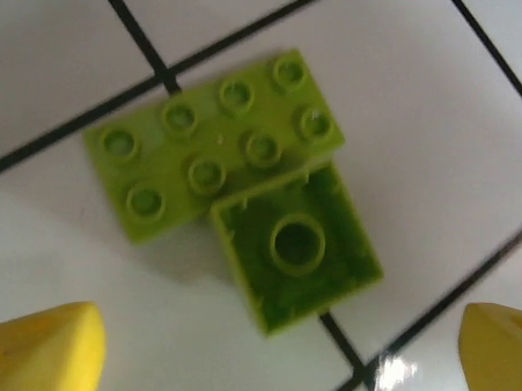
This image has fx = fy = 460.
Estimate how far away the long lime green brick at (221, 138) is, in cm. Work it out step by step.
Physical size ≈ 6.2 cm
Edge pixels: (105, 190), (320, 96)
Size in the image = √((320 − 105)² + (190 − 96)²) = 235 px
Depth = focal length × physical size ÷ size in the image = 460 × 6.2 ÷ 235 = 12.1 cm
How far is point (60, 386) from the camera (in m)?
0.078
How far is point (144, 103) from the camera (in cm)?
12.8
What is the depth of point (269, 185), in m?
0.110
